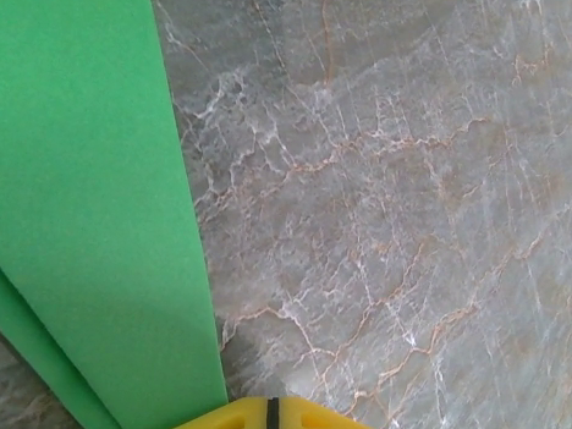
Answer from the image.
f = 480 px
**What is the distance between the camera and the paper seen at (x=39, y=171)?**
6.5 centimetres or so.

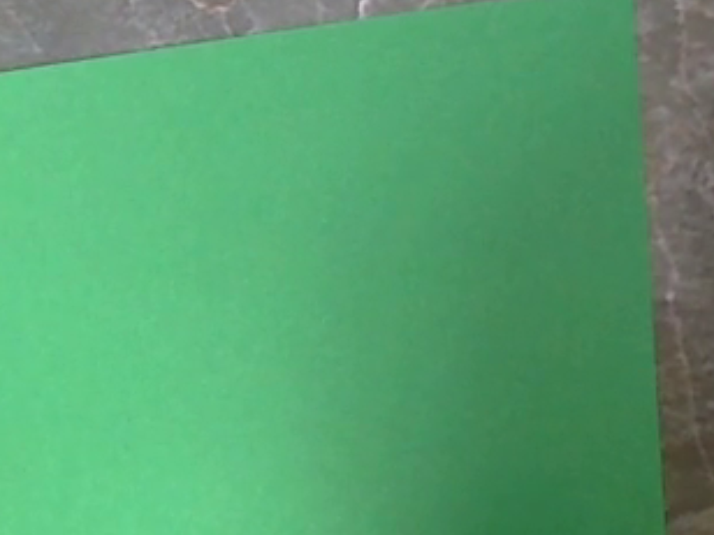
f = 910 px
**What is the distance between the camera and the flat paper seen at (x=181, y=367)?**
11.2 centimetres or so.

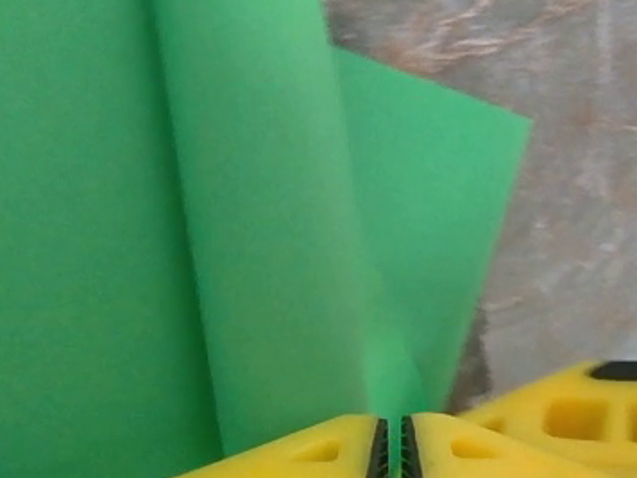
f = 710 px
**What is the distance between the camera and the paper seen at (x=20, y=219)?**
7.4 centimetres or so.

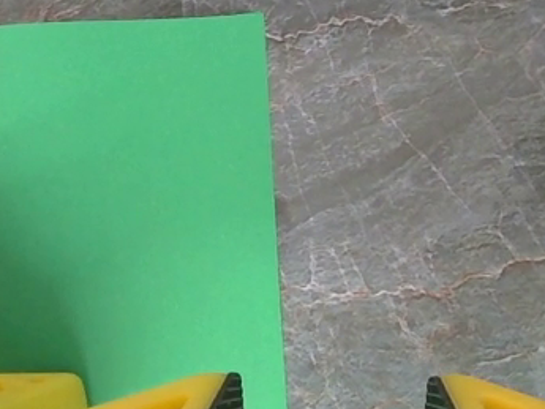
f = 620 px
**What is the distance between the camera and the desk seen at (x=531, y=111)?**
13.8 centimetres or so.

